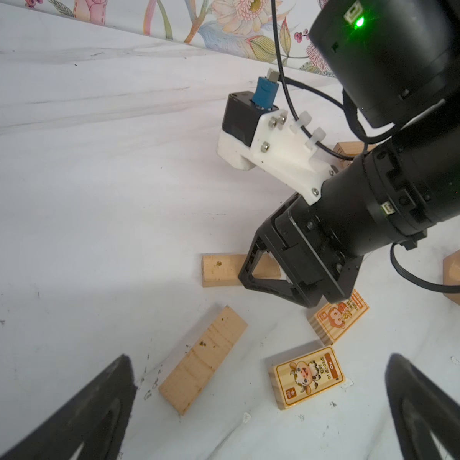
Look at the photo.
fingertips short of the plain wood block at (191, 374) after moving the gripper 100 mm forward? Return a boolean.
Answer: false
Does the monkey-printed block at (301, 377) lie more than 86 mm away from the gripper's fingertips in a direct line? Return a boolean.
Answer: true
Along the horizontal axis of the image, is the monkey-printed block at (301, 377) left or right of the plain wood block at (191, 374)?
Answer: right
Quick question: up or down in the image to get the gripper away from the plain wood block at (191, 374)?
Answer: up
